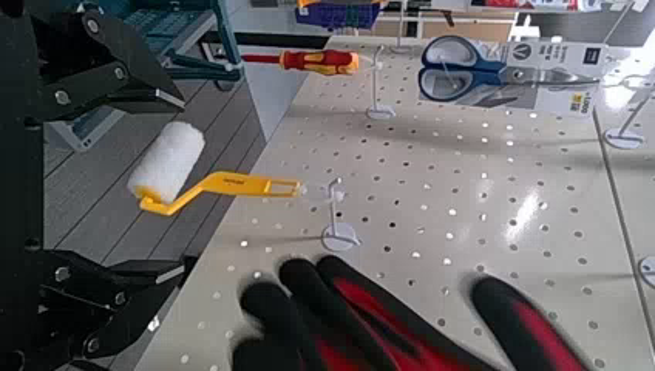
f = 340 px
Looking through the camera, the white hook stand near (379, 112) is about 0.458m away.
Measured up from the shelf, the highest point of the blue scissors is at 0.099m.
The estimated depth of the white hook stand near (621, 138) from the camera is 0.383m.
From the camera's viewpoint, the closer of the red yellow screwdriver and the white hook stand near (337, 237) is the white hook stand.
